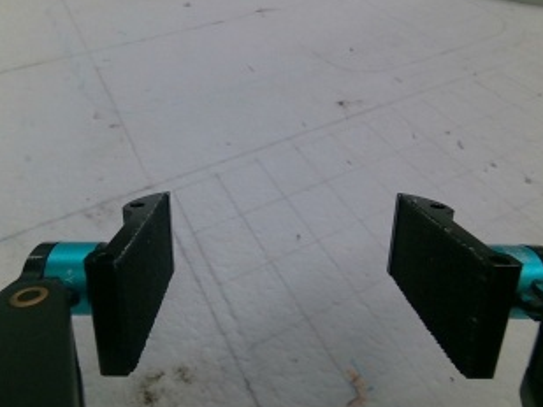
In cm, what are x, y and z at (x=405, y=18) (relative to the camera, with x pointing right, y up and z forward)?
(9.3, 13.0, 27.1)

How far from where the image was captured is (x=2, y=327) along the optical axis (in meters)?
0.05

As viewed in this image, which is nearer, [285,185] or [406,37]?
[285,185]

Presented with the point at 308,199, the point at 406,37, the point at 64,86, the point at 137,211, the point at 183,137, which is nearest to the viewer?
the point at 137,211

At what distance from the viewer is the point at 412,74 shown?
223 mm

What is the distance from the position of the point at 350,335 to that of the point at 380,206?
0.06m

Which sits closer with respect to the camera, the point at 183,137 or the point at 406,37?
the point at 183,137

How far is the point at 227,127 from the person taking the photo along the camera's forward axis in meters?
0.19

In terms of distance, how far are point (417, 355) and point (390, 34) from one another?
0.21 metres

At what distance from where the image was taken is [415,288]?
0.287 feet

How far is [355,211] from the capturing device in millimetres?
156

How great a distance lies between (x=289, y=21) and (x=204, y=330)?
0.22 m

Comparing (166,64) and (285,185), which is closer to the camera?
(285,185)

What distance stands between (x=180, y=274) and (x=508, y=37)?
0.855 feet

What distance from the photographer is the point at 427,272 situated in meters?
0.08

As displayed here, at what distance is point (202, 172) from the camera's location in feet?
0.54

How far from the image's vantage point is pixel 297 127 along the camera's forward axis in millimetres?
188

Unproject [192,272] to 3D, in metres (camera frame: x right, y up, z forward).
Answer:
(-0.028, -0.025, 0.134)

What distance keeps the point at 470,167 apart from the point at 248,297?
116 mm

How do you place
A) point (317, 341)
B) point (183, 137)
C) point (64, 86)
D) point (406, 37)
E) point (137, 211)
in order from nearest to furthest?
1. point (137, 211)
2. point (317, 341)
3. point (183, 137)
4. point (64, 86)
5. point (406, 37)

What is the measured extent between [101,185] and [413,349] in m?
0.13

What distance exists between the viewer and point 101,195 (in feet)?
0.51

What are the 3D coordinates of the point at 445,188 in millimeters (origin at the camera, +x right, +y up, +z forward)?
(73, 6, 167)
